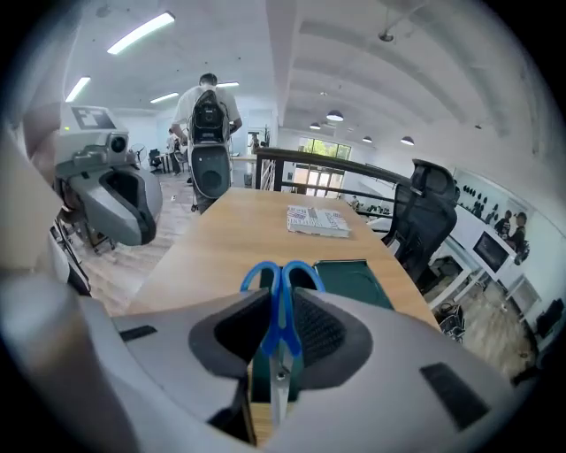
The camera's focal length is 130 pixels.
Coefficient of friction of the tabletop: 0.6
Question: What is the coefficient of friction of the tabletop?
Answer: The coefficient of friction of the tabletop is 0.6.

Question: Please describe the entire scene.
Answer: The wide-angle view shows a gripper with dark pads grasping blue-handled scissors above a light wooden table, on which lie a dark green, flat rectangular object and a folded, printed item resembling a newspaper. Another grey gripper-like device is visible on the left, and a black office chair stands to the right of the table. In the background, a person stands with their back to the camera in a large white room with ceiling lights.

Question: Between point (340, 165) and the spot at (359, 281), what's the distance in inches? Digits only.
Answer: 35

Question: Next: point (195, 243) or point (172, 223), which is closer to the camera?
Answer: point (195, 243)

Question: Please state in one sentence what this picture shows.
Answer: A gripper holds a pair of blue-handled scissors over a wooden table in a bright, open indoor workspace.

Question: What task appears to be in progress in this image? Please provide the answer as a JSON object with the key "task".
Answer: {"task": "holding a pair of scissors with a gripper above a table"}

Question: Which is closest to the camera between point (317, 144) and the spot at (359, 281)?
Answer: spot at (359, 281)

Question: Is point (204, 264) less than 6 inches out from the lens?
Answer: Nope.

